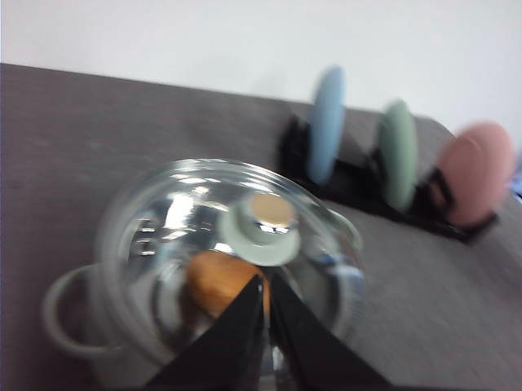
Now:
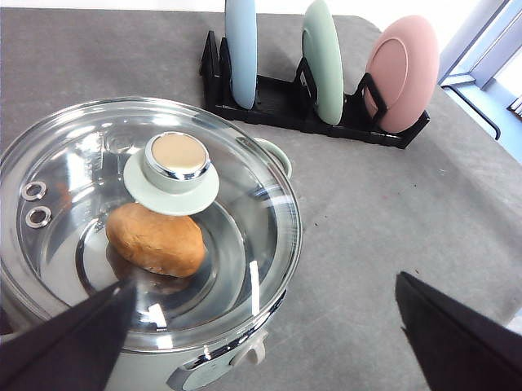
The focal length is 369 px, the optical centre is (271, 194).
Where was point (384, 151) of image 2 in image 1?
[447, 243]
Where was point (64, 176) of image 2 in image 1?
[165, 217]
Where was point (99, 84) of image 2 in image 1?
[195, 148]
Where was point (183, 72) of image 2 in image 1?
[265, 146]
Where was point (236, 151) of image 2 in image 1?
[310, 219]
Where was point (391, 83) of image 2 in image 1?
[460, 180]
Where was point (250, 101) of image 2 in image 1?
[324, 179]
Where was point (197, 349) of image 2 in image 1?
out of view
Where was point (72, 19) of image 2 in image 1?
[182, 94]
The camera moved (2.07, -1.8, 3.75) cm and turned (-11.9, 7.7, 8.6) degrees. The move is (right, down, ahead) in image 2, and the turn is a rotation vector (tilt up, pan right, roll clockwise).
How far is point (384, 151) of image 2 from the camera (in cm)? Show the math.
Match in image 1: (447, 243)
Lens distortion: small
With the camera's turn undone = (447, 243) rotated by (11.9, -7.7, -8.6) degrees = (389, 144)
Parallax in y = 144 - 151 = -7 px, too small to triangulate
Depth by eye ≈ 71.7 cm
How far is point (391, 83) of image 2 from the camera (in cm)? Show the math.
Match in image 1: (460, 180)
Lens distortion: small
With the camera's turn undone = (460, 180) rotated by (11.9, -7.7, -8.6) degrees = (397, 80)
Parallax in x = 397 - 391 = 6 px, too small to triangulate
Depth by eye ≈ 64.1 cm
